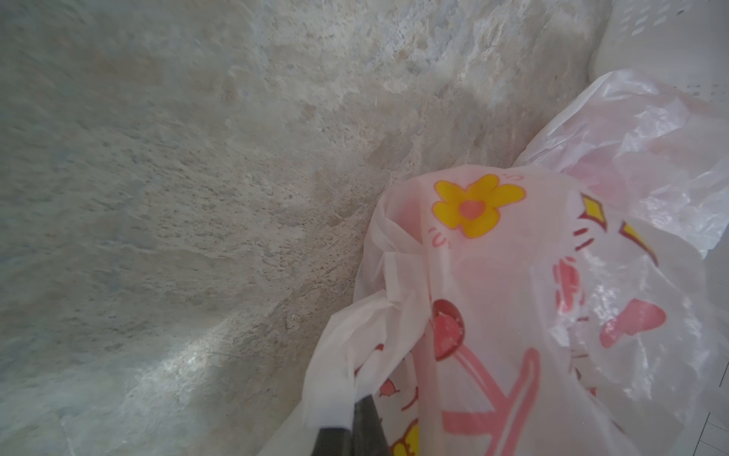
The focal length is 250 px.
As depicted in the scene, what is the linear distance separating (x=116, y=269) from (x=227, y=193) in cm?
4.4

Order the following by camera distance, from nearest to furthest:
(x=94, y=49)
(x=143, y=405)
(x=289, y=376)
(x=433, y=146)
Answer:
(x=94, y=49), (x=143, y=405), (x=289, y=376), (x=433, y=146)

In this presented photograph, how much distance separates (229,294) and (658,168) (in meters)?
0.270

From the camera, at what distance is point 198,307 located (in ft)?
0.347

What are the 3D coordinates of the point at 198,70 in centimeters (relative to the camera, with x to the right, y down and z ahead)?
(-5.6, -5.5, 9.1)

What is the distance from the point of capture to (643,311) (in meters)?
0.092

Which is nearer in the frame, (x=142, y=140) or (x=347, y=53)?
(x=142, y=140)

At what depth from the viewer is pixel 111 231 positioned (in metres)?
0.086

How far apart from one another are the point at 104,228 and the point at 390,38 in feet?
0.475

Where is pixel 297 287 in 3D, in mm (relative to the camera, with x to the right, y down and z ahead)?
(-30, 24, 129)

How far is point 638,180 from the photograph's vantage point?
0.563 feet

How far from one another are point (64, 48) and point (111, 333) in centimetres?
8.5

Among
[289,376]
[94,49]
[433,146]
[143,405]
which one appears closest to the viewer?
[94,49]

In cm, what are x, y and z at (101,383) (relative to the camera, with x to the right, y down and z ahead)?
(-9.3, 5.0, 9.2)

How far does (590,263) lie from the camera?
0.294ft

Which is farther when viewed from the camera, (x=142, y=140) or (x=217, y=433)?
(x=217, y=433)

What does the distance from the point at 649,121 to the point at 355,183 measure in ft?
0.662

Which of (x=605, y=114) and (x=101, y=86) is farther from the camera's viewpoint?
(x=605, y=114)

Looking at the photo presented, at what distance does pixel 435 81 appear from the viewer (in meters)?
0.153

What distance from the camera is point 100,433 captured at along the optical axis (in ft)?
0.311

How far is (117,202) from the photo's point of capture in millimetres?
86

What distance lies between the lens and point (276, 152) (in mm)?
111

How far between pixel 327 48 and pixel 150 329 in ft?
0.429
